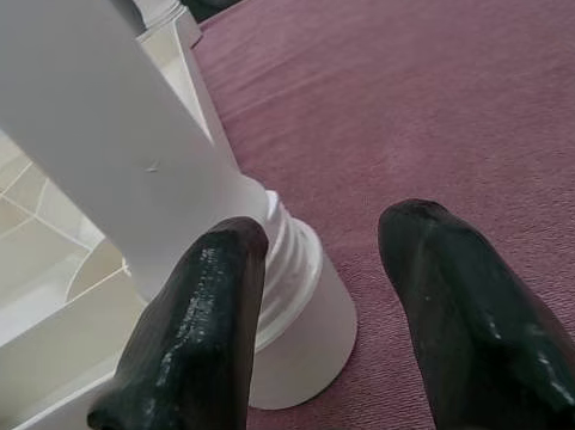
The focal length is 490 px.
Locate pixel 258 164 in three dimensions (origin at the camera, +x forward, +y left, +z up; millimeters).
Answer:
(291, 17, 31)

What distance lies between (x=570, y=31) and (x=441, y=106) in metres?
0.069

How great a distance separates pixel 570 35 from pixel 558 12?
2.5 cm

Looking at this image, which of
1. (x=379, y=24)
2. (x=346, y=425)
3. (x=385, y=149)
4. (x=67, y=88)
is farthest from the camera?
(x=379, y=24)

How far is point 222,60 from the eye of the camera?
0.467m

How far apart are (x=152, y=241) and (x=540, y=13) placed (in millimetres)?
240

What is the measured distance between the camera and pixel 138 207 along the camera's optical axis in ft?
0.378

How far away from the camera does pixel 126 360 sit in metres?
0.063

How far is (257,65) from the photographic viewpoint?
16.07 inches

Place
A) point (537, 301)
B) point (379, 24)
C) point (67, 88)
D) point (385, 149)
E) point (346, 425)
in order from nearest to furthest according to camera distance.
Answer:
point (537, 301), point (67, 88), point (346, 425), point (385, 149), point (379, 24)

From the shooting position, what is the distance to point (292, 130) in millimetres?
298

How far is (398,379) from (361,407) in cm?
1.4

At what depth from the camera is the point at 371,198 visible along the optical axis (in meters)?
0.219

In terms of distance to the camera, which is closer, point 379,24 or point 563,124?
point 563,124

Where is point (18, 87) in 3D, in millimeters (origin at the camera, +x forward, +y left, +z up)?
(97, 55, 26)

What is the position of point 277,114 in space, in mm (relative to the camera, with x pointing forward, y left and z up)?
(323, 6, 68)

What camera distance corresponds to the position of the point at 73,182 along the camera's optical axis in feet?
0.358

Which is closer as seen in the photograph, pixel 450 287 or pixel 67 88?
pixel 450 287

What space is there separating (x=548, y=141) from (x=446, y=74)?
82 millimetres

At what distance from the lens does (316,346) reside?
0.145 meters

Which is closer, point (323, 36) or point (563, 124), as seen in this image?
point (563, 124)

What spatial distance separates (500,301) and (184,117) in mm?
82

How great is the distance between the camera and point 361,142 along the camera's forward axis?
252 mm
